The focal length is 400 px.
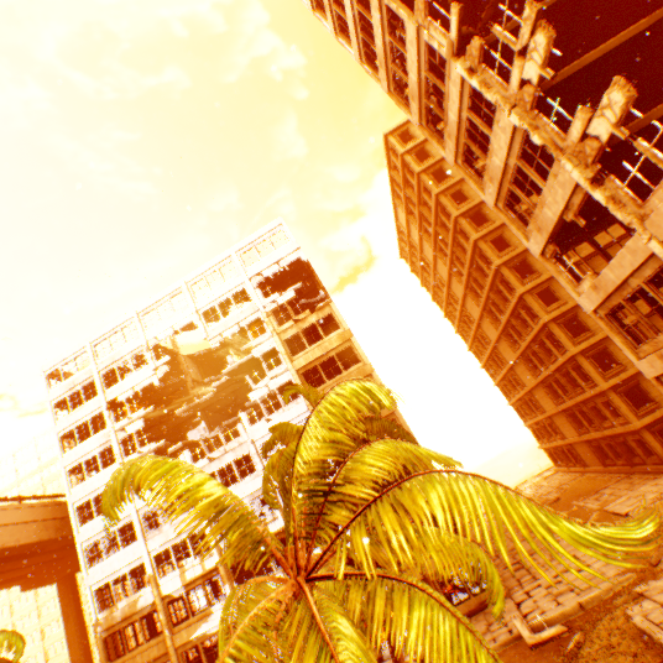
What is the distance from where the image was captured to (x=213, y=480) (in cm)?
503

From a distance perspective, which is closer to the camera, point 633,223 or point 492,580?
point 492,580

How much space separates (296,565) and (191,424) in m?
33.0

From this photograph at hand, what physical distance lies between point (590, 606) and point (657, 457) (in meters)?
15.9

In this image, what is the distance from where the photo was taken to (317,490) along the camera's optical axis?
5.17m

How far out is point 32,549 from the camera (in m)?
29.6

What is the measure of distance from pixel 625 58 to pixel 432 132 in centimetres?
755

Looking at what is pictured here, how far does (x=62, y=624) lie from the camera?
5945 centimetres

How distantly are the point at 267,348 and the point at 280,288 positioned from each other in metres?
8.20

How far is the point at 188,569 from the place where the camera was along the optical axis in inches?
1019

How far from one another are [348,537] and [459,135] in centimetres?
1747

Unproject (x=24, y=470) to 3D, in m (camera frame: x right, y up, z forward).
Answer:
(-56.47, -25.57, 69.93)

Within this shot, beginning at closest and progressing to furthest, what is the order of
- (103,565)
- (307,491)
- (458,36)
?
(307,491) < (458,36) < (103,565)

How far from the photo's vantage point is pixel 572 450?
41332mm

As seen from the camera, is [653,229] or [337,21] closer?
[653,229]

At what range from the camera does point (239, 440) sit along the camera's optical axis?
28.0 m

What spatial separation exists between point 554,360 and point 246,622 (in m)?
35.7

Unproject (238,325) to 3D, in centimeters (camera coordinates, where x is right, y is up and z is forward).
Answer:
(-750, 40, 3118)

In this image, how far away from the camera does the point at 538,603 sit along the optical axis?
19.1 metres

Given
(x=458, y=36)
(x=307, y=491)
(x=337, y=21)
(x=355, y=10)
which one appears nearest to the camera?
(x=307, y=491)

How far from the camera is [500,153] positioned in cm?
1534

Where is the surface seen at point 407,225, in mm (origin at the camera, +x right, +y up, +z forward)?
(9462, 13304, 50763)

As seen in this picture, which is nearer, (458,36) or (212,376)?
(458,36)
